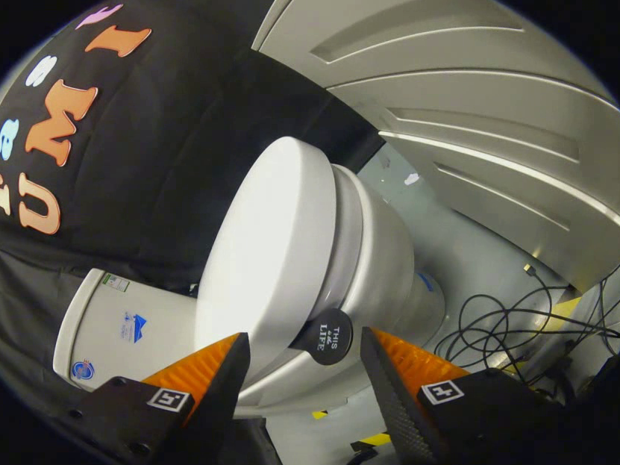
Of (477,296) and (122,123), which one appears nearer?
(477,296)

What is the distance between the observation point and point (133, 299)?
1.553ft

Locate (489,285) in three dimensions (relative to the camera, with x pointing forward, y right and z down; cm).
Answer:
(33.8, 33.0, 10.9)

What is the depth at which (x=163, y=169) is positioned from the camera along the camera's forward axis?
924 millimetres

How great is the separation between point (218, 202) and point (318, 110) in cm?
72.3

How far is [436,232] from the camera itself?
0.491 metres

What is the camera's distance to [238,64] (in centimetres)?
73.9

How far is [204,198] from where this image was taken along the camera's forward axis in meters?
1.102

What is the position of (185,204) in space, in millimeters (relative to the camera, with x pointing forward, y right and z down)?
(1081, -621, -165)

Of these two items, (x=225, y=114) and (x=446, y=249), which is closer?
(x=446, y=249)

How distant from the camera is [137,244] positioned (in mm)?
1107

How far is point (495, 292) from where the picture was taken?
0.319 m

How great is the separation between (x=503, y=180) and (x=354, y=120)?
1.081 meters

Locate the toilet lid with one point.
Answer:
[265,249]

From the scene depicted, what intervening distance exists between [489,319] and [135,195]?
137.9cm

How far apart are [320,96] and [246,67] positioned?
382mm

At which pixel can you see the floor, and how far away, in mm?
[467,253], 408 mm

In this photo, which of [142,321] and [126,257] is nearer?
[142,321]

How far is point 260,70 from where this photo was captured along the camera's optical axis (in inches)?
31.21
